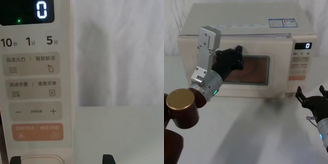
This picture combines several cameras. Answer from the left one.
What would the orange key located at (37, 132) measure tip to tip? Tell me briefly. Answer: 59 mm.
